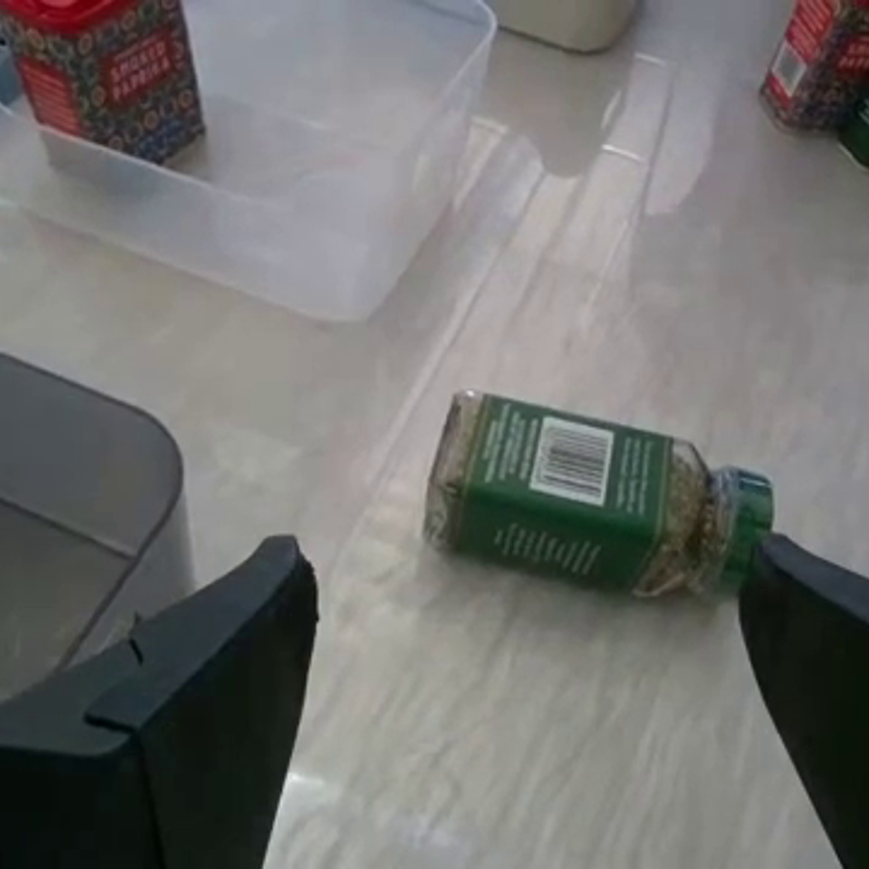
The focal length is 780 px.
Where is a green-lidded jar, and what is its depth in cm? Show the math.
Location: (582, 498)
Edges: (582, 582), (618, 427)
Apparent span = √((618 − 582)² + (582 − 427)²) = 159 px
Real span ≈ 5.2 cm
Depth = focal length × real span ÷ apparent span = 780 × 5.2 ÷ 159 = 25.5 cm
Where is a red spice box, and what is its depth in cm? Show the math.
Location: (100, 49)
Edges: (25, 82), (196, 82)
Apparent span = 196 − 25 = 171 px
Real span ≈ 7.2 cm
Depth = focal length × real span ÷ apparent span = 780 × 7.2 ÷ 171 = 32.8 cm
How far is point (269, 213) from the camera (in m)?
0.280
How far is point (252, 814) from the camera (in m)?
0.082
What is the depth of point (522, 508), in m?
0.241
